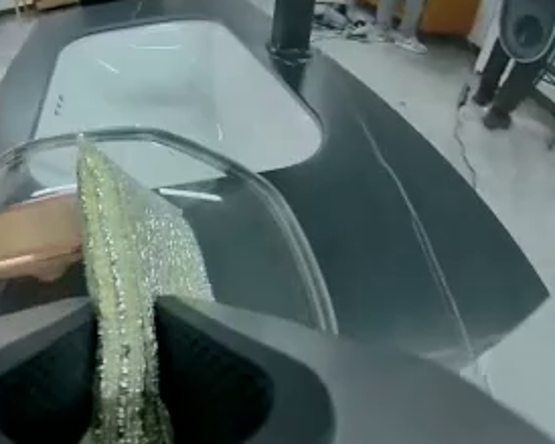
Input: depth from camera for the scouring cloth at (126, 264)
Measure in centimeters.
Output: Somewhere near 9.4 cm.
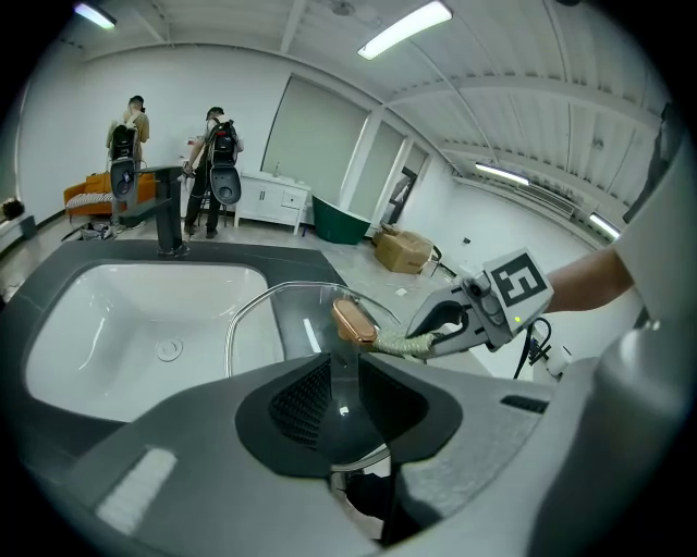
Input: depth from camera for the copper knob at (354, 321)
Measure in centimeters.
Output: Somewhere near 19.9 cm.
